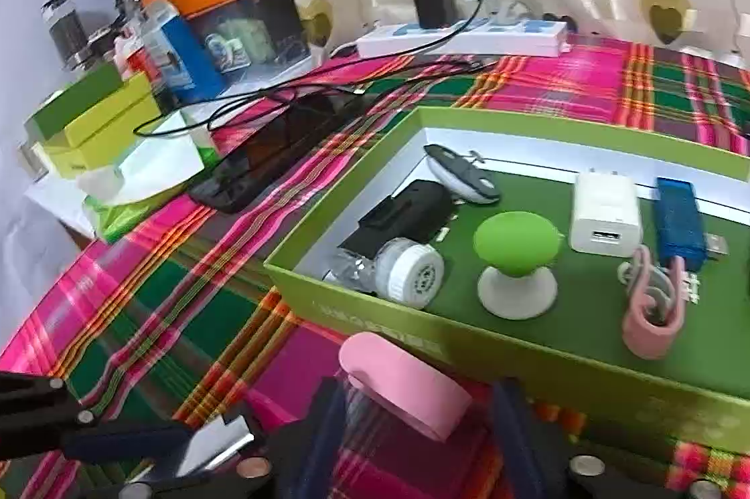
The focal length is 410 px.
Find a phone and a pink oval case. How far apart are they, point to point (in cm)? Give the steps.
Phone: at (278, 150), depth ≈ 29.6 cm
Pink oval case: at (406, 381), depth ≈ 13.3 cm
Gap in the image plane ≈ 17.0 cm
Depth gap = 29.6 − 13.3 = 16.3 cm
Straight-line distance = √(gap in the image plane² + depth gap²) = √(17.0² + 16.3²) = 23.6 cm
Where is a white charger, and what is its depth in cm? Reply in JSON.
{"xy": [607, 221], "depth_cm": 16.3}
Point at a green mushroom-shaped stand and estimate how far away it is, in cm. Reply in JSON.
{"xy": [516, 244], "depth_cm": 15.0}
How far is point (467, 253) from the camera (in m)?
0.193
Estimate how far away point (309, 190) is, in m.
0.264
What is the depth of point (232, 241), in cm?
24.5
